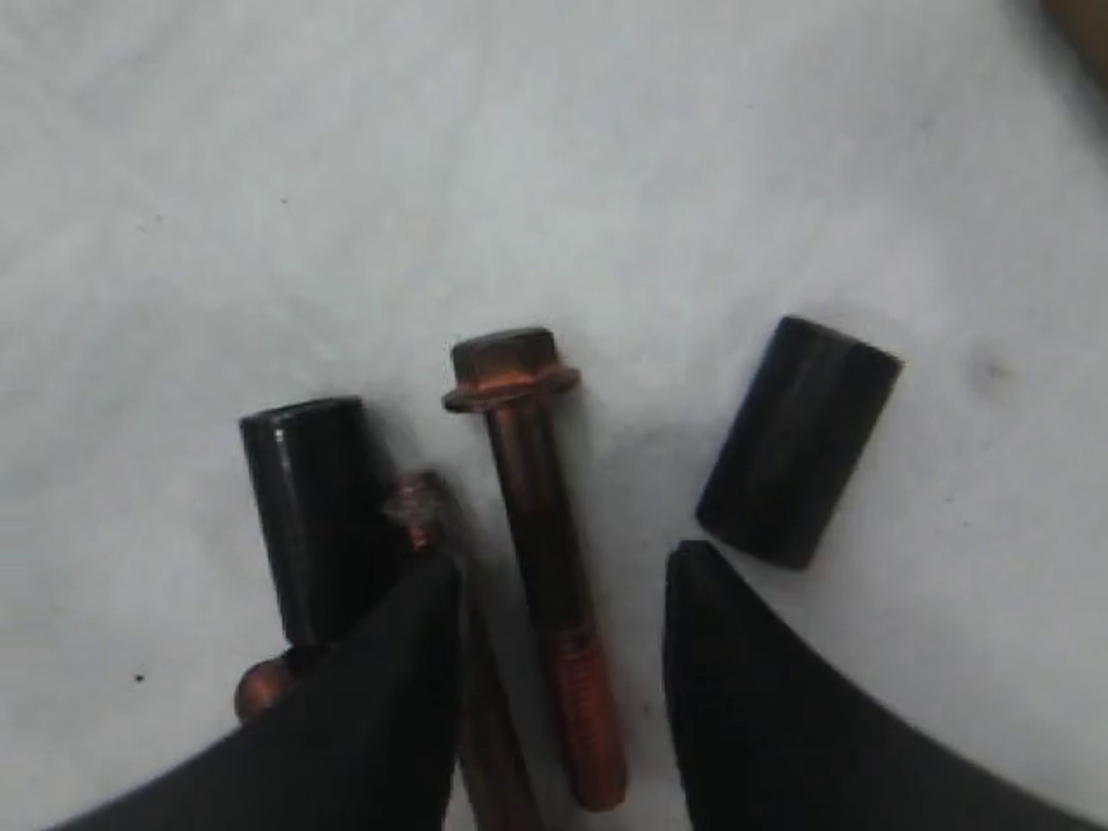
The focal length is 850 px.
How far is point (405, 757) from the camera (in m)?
0.087
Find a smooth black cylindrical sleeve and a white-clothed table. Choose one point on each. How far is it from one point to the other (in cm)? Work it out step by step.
Smooth black cylindrical sleeve: pixel (800, 442), depth ≈ 11.9 cm
White-clothed table: pixel (262, 173), depth ≈ 13.1 cm
Gap in the image plane ≈ 8.9 cm
Depth gap = 13.1 - 11.9 = 1.2 cm
Total distance = √(gap in the image plane² + depth gap²) = √(8.9² + 1.2²) = 9.0 cm
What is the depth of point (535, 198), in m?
0.129
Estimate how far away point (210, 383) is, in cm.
13.5
